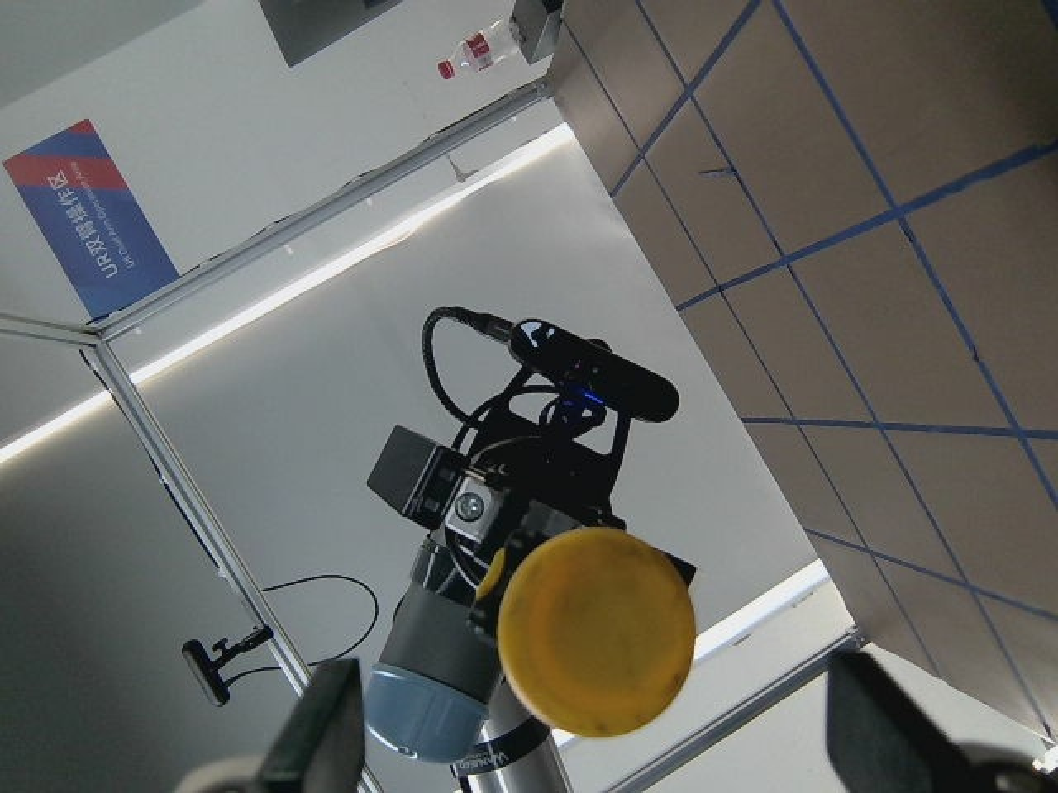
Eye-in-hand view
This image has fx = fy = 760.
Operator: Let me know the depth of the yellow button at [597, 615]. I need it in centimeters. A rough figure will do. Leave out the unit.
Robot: 15
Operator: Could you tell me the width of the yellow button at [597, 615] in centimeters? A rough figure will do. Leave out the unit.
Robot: 4
